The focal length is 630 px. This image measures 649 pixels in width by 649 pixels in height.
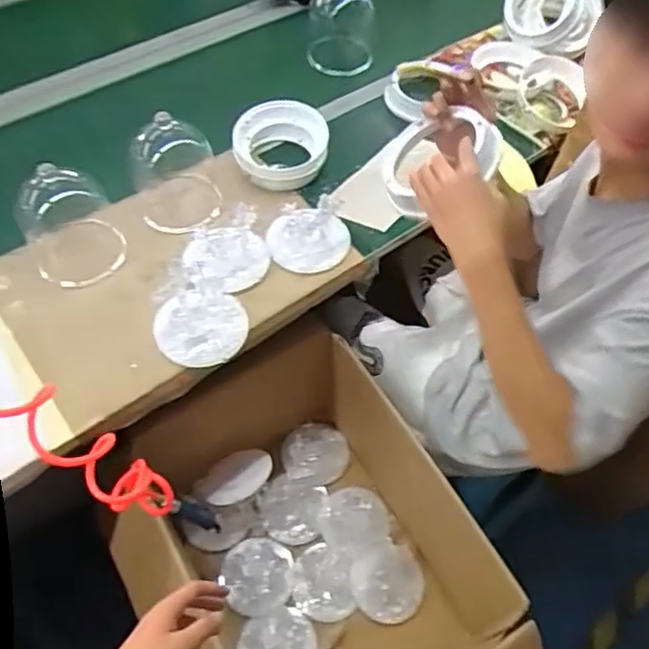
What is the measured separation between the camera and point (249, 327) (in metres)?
0.952

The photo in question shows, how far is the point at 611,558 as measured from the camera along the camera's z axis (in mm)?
1464

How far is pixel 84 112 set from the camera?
1228mm

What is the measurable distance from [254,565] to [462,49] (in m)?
1.105

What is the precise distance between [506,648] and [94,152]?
3.538 feet

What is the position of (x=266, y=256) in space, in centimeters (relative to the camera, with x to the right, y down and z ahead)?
(-9.2, -10.8, 100.5)

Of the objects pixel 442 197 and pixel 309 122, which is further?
pixel 309 122

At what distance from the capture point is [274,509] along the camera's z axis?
3.971ft

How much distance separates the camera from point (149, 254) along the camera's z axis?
106.2cm

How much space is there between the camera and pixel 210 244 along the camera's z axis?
3.161ft

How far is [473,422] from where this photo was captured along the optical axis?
0.975m

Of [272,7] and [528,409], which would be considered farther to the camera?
[272,7]

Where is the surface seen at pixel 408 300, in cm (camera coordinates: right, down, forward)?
(16.5, -4.7, 124.0)

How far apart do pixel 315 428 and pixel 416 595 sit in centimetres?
36.6

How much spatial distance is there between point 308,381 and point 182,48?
756 millimetres

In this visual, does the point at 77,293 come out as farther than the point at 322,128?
No

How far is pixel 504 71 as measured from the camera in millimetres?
1268

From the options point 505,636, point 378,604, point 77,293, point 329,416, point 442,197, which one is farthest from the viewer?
point 329,416

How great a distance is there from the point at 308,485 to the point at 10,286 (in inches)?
25.04

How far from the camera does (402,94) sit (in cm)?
124.0

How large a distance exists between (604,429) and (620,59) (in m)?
0.367

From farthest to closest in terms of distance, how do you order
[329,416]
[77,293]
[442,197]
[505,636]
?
[329,416], [77,293], [505,636], [442,197]

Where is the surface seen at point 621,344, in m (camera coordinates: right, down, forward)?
(0.310, 0.021, 0.661)
